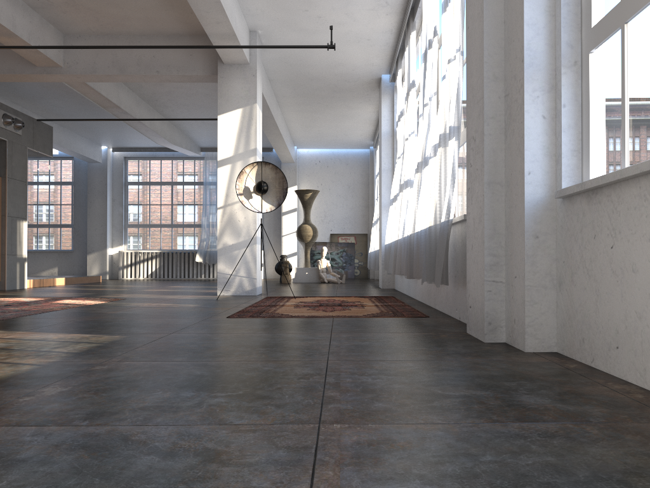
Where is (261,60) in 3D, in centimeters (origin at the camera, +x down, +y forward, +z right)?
(-309, 890, -139)

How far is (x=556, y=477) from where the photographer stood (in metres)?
1.27

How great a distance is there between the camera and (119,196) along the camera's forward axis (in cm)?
1726

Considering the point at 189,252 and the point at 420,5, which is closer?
the point at 420,5

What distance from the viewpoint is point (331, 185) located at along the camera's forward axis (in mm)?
17369

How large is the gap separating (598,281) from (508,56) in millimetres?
1549

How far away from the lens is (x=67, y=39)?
857 centimetres

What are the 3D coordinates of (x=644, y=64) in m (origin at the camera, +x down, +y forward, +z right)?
(-0.81, 2.38, 1.25)

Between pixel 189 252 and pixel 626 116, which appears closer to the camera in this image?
pixel 626 116

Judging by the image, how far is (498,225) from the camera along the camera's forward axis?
3.43 metres

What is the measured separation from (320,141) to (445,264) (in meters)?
12.0

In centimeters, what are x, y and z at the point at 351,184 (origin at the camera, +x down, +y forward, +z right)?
(-221, 1738, 9)

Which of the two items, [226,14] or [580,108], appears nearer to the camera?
[580,108]

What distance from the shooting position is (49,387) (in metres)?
2.20

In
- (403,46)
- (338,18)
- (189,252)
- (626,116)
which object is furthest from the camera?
(189,252)

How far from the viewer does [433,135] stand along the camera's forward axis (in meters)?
5.82

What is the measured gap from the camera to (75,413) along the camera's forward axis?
1813mm

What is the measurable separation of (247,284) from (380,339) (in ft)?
16.9

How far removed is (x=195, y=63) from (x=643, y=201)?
780 centimetres

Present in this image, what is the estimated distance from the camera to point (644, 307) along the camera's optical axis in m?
2.17

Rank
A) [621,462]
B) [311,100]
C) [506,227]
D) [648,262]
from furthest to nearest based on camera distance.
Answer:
[311,100] → [506,227] → [648,262] → [621,462]

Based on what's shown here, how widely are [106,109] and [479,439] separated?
36.9 ft

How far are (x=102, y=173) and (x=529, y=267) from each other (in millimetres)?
16395
